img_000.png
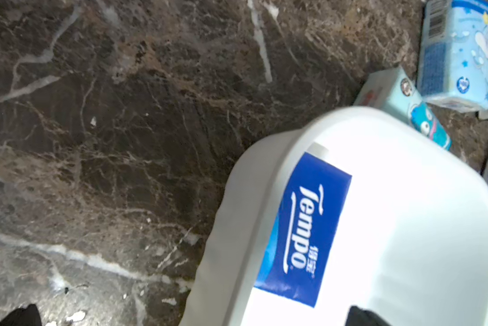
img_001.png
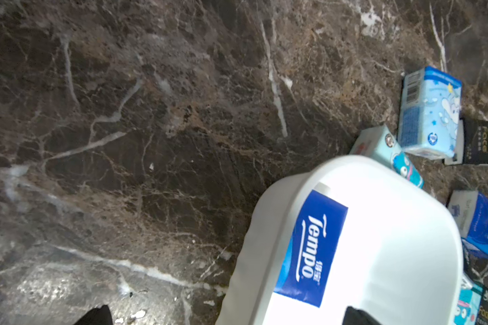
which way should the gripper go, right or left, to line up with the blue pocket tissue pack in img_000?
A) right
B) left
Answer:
A)
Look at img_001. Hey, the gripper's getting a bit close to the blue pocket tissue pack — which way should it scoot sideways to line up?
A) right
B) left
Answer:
A)
